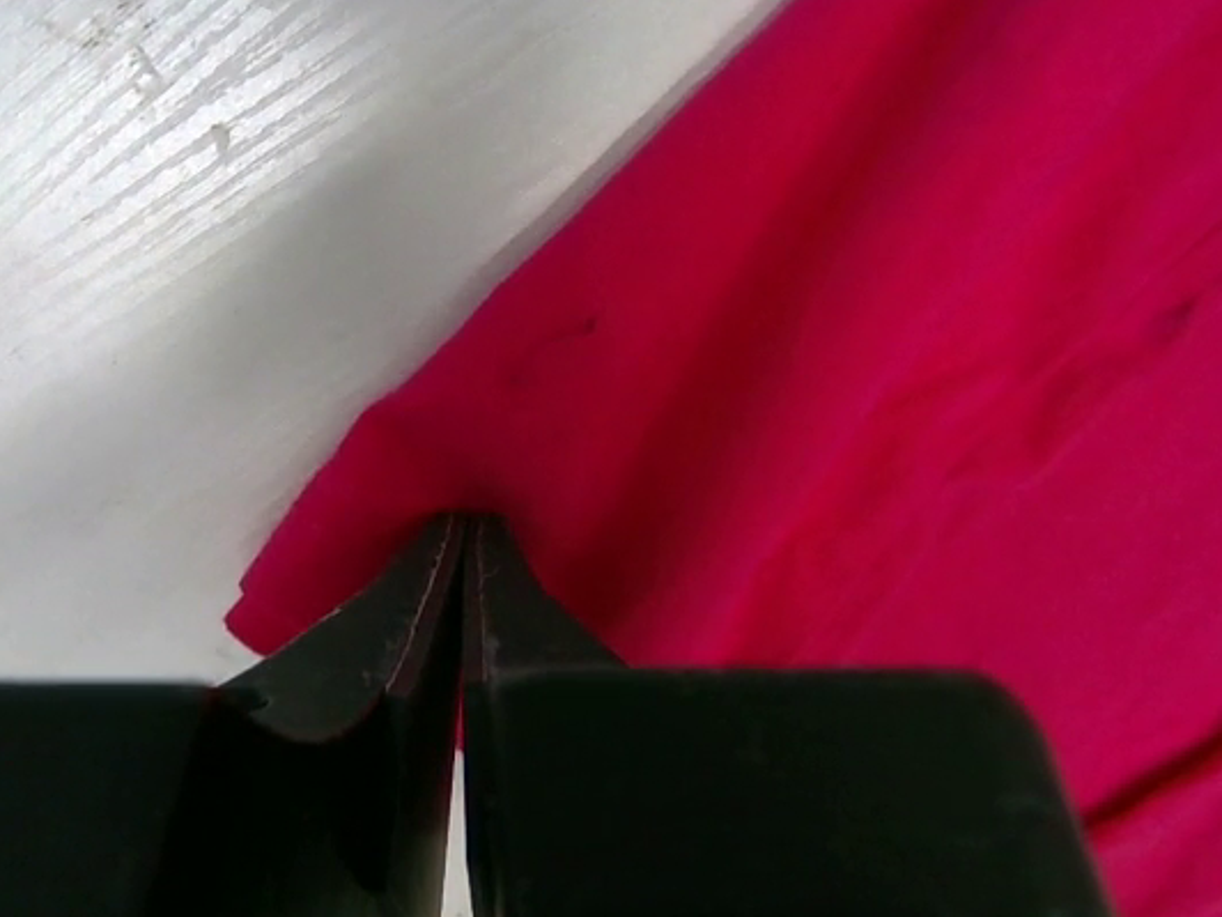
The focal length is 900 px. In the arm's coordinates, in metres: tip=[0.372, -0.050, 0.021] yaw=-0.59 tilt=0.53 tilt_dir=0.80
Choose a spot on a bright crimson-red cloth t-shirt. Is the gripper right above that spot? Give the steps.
Bright crimson-red cloth t-shirt: pixel (869, 378)
Going straight down, the gripper lands at: (466, 526)
Error right in the image ≈ 0.063 m
Error up in the image ≈ 0.026 m
Image right, in the arm's axes = (cos(yaw), sin(yaw)) = (cos(-0.59), sin(-0.59)) = (0.831, -0.556)
Image up, in the arm's axes = (-sin(yaw), cos(yaw)) = (0.556, 0.831)
Move = error right · image right + error up · image up = 0.063 · (0.831, -0.556) + 0.026 · (0.556, 0.831) = (0.067, -0.013) m
Goal = tip + move = (0.372, -0.050) + (0.067, -0.013) = (0.439, -0.063) m
Length of the move = √(0.067² + (-0.013)²) = 0.068 m
Lined up (within 0.02 m)? 0.068 ≥ 0.02, so no
